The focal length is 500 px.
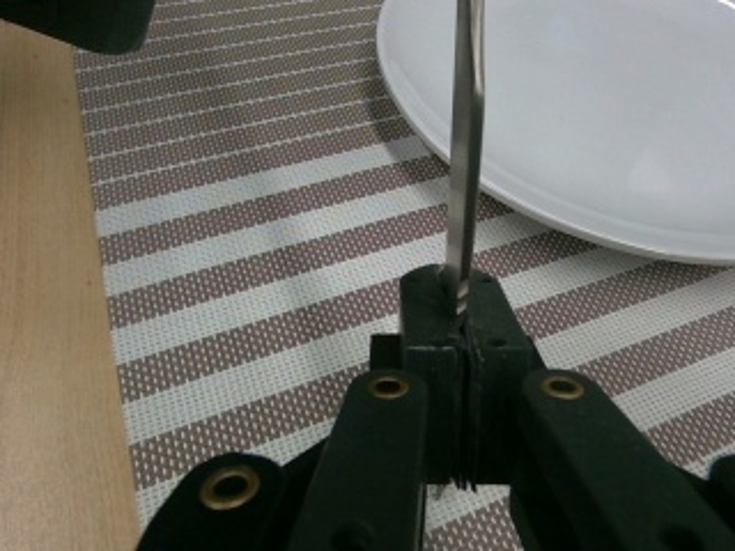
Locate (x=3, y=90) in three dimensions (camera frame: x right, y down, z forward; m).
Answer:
(-0.136, -0.069, 0.195)

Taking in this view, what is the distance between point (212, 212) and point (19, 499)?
91 millimetres

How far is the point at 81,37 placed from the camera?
11.4 cm

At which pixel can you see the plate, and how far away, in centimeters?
(651, 127), 18.7 centimeters

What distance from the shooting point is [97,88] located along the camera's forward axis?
0.20 meters

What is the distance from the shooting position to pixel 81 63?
205mm

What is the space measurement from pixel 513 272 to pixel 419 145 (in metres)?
0.06

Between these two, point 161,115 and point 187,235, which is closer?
point 187,235

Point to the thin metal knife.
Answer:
[465, 148]

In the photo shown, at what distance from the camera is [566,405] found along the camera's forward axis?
6.1 cm

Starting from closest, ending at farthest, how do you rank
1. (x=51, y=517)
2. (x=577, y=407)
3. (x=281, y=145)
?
(x=577, y=407) < (x=51, y=517) < (x=281, y=145)

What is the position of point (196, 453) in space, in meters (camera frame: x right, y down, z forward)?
(-0.042, 0.044, 0.125)

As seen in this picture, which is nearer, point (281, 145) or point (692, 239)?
point (692, 239)

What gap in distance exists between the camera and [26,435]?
128mm

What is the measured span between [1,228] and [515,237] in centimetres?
16.2

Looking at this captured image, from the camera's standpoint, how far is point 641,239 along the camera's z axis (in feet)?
0.46

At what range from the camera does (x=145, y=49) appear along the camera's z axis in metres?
0.21

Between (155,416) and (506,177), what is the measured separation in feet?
0.39

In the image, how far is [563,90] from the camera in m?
0.20
